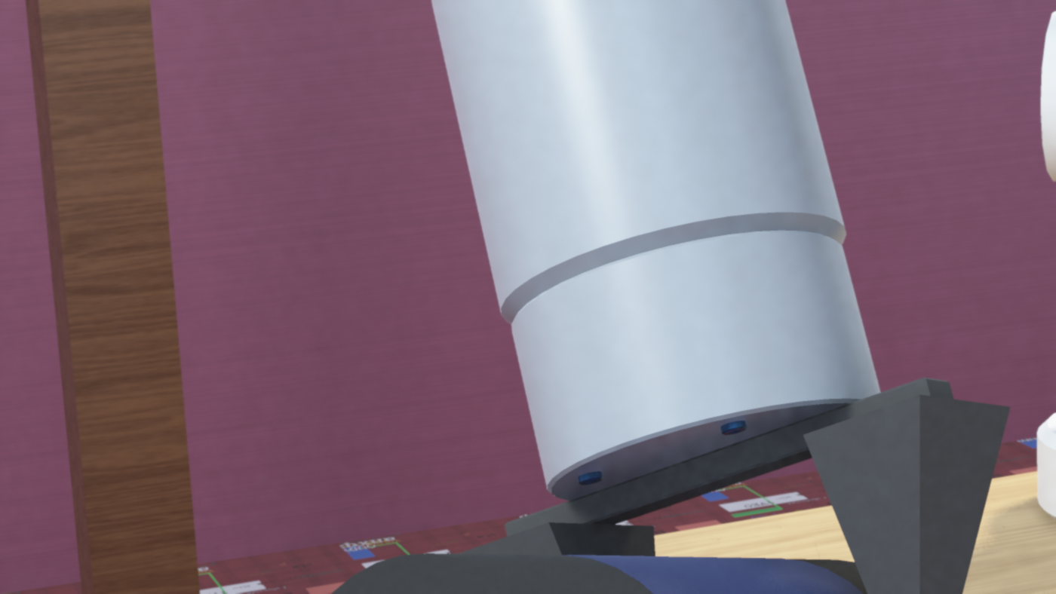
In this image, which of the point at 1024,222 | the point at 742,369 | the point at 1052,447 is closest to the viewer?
the point at 742,369

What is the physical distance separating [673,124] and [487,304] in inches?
119.28

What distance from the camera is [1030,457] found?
12.288ft

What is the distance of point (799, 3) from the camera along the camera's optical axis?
3.582 metres

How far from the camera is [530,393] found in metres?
0.510

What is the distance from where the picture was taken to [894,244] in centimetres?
370.3

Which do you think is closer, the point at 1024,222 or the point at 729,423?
the point at 729,423

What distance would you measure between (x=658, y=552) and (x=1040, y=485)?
0.154m

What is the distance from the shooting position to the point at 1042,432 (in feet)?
3.283

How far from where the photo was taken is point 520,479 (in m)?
3.588

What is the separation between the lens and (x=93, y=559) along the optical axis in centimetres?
249.8

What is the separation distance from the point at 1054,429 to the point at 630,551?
499mm

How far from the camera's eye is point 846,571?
50.1 cm

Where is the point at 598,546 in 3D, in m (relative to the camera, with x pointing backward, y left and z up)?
(-0.523, -0.014, -0.051)

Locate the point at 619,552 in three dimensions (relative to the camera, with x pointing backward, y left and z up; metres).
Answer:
(-0.529, -0.019, -0.053)

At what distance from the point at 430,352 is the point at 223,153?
40.4 centimetres

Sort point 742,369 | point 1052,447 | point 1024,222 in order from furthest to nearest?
point 1024,222 → point 1052,447 → point 742,369

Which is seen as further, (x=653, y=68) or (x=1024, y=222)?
(x=1024, y=222)

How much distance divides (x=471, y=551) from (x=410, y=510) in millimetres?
3037

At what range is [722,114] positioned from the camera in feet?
1.627

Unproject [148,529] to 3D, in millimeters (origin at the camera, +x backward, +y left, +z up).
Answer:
(-2512, 373, -229)

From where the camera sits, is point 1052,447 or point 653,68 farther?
point 1052,447

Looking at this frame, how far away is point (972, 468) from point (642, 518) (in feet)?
10.113
